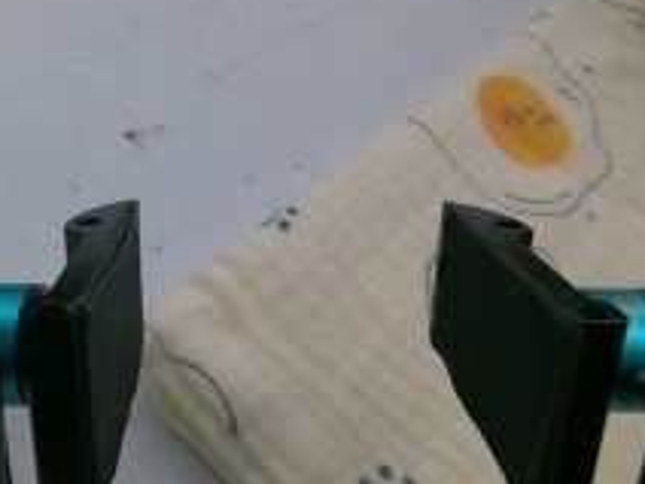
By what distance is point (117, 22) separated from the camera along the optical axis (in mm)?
232

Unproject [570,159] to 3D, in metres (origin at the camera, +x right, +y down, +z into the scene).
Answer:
(0.084, -0.029, 0.242)

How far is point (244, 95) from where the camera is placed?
0.22m

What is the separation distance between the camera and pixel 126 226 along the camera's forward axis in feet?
0.29

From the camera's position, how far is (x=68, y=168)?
18.6 centimetres

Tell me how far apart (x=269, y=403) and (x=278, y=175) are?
0.08 metres

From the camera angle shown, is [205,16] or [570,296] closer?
[570,296]

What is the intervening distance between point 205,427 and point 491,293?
83 millimetres

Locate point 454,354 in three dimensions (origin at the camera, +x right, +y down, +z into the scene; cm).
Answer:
(1.8, 1.6, 9.7)

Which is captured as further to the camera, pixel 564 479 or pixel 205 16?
pixel 205 16

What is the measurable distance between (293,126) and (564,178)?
0.306 feet

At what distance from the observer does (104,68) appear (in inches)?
8.47

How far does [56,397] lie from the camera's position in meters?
0.07

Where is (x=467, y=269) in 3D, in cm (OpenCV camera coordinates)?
(1.9, 0.4, 9.5)

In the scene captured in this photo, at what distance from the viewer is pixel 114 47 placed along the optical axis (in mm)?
223

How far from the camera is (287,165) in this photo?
0.21 m

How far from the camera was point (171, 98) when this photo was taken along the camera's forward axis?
0.21 metres

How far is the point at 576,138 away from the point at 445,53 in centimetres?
5.9

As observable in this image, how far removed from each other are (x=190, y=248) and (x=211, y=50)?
0.09 meters

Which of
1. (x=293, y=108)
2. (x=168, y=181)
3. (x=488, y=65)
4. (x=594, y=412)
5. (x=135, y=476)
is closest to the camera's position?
(x=594, y=412)

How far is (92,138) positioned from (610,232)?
166 millimetres

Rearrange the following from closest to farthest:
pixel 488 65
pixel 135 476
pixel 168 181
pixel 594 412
1. pixel 594 412
2. pixel 135 476
3. pixel 168 181
4. pixel 488 65
